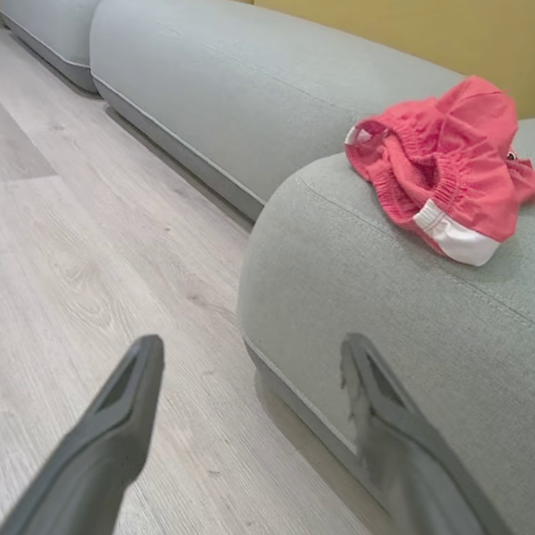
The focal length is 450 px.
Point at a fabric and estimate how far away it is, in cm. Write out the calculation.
Location: (435, 157)
Opposite edges: (383, 210), (511, 150)
Apparent size = √((511 - 383)² + (210 - 150)²) = 141 px
Physical size ≈ 12.4 cm
Distance from the camera = focal length · physical size / apparent size = 450 · 12.4 / 141 = 39.6 cm
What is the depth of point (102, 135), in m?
1.402
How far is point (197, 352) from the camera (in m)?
0.736
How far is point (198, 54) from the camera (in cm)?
103.3
